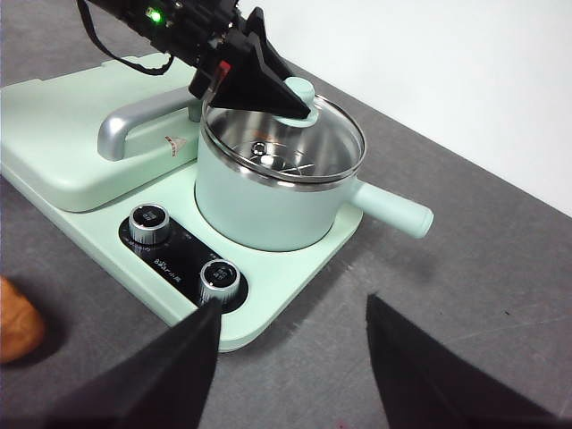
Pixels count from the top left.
What's the distance from my viewpoint to pixel column 169, row 156 in centimetres?
Around 41.2 centimetres.
What's the distance from my viewpoint to pixel column 277, row 381 in centimetres?
Around 35.7 centimetres.
What's the distance from my viewpoint to pixel column 52, row 183 in centimetres?
Around 34.4 centimetres.
